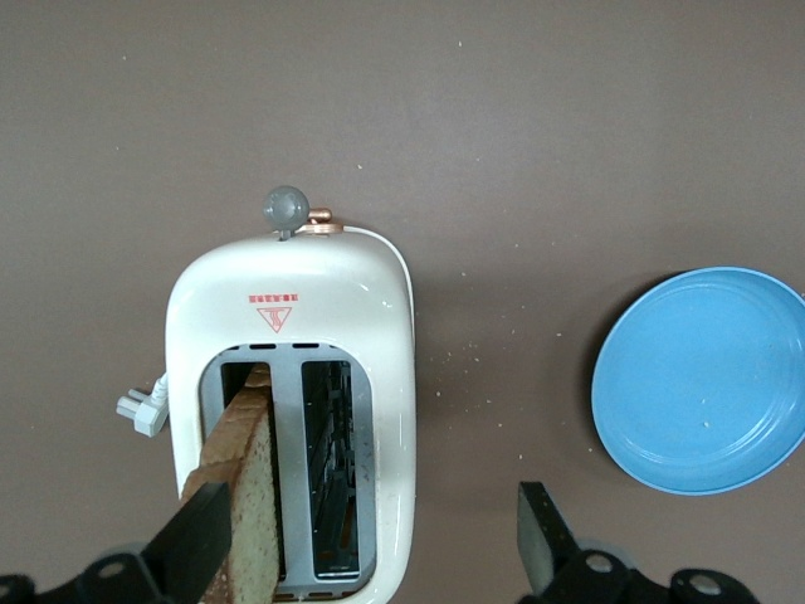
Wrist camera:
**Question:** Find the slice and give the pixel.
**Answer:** column 245, row 485

